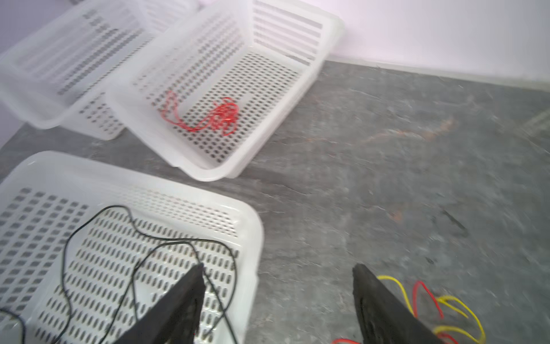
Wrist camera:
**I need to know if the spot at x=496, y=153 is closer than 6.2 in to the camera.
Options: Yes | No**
No

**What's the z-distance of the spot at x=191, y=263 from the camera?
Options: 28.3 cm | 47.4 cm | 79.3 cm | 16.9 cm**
28.3 cm

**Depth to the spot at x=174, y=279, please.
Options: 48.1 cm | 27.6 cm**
27.6 cm

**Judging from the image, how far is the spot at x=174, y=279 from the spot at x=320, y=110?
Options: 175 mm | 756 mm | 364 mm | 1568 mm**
364 mm

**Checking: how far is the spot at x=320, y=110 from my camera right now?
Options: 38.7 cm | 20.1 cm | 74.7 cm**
38.7 cm

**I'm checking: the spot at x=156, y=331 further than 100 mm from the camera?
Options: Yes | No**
No

